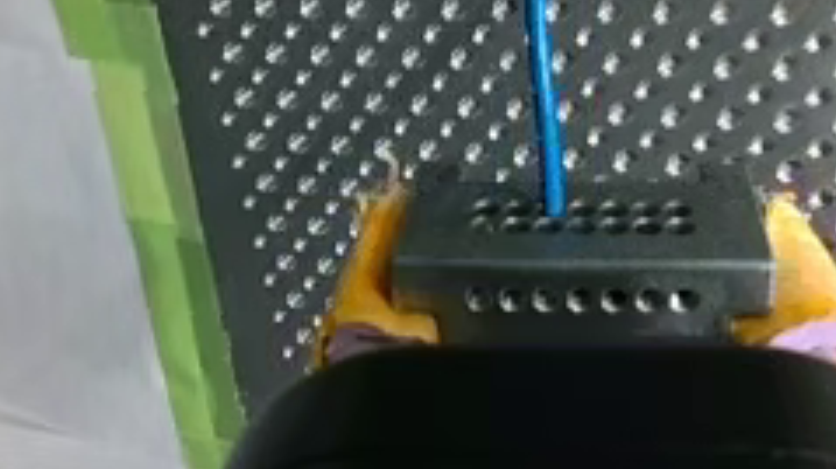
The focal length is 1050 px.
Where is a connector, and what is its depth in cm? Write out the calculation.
Position in the image: (589, 285)
Edge pixels: (397, 254), (771, 259)
Apparent span = sqrt((771 - 397)^2 + (259 - 254)^2) = 374 px
Real span ≈ 4.0 cm
Depth = focal length * real span / apparent span = 1050 * 4.0 / 374 = 11.2 cm
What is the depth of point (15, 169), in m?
0.497
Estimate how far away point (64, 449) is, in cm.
58.4
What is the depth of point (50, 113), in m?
0.472
